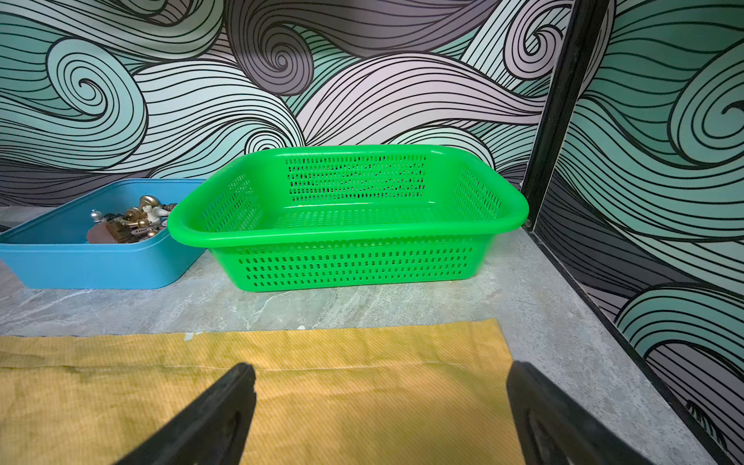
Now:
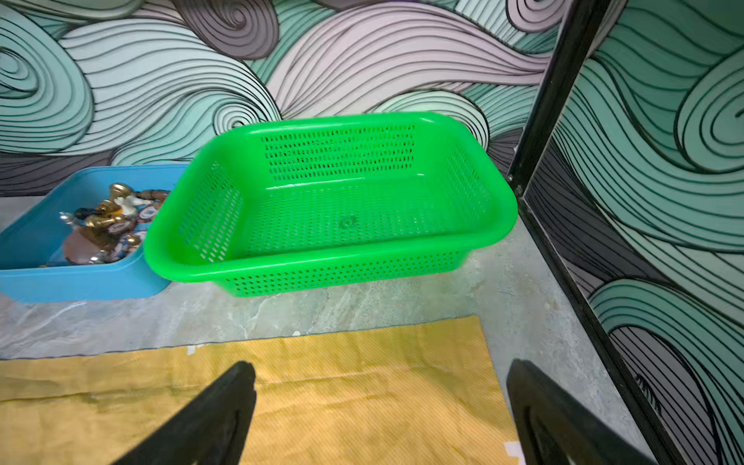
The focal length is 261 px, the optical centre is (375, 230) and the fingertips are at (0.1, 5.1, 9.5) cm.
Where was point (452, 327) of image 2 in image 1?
[469, 328]
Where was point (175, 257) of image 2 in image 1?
[195, 227]
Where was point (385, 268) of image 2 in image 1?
[397, 264]
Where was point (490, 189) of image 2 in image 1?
[500, 198]
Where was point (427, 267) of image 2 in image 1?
[440, 269]
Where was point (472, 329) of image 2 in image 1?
[490, 331]
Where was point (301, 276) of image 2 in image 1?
[312, 264]
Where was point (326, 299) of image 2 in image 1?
[335, 299]
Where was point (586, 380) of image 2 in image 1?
[626, 388]
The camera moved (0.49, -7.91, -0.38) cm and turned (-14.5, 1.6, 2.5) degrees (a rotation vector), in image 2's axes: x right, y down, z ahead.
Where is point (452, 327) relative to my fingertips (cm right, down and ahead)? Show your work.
In image 1: (469, 328)
Lens distortion: small
Corrected for the turn = (469, 328) rotated by (14.5, -1.6, -2.5) degrees = (458, 254)
Disparity in y = 254 - 327 = -73 px
Pixels from centre = 254 - 230 = 24 px
Depth = (focal length * move down - pixels from centre * move ahead) / disparity = (261 * (-7.91) - 24 * (-0.38)) / (-73) = (-2064.51 - (-9.12)) / (-73) = -2055.39 / (-73) = 28.2 cm
Right of the camera ≈ 8.4 cm
Down from the camera ≈ 9.7 cm
From the fingertips = (right, down, depth) - fingertips = (8.4, 9.7, 28.2) - (0.1, 5.1, 9.5) = (8.3, 4.6, 18.7) cm
Would closing now pinch that exact spot? no
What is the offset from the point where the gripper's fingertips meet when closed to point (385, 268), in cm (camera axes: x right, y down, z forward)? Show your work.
In image 1: (397, 264)
Lens distortion: small
Corrected for the turn = (397, 264) rotated by (14.5, -1.6, -2.5) degrees = (390, 197)
Disparity in y = 197 - 268 = -71 px
Pixels from centre = 197 - 230 = -33 px
Depth = (focal length * move down - pixels from centre * move ahead) / disparity = (261 * (-7.91) - (-33) * (-0.38)) / (-71) = (-2064.51 - 12.54) / (-71) = -2077.05 / (-71) = 29.3 cm
Right of the camera ≈ 1.1 cm
Down from the camera ≈ 4.0 cm
From the fingertips = (right, down, depth) - fingertips = (1.1, 4.0, 29.3) - (0.1, 5.1, 9.5) = (1.0, -1.1, 19.8) cm
Would closing now pinch that exact spot? no
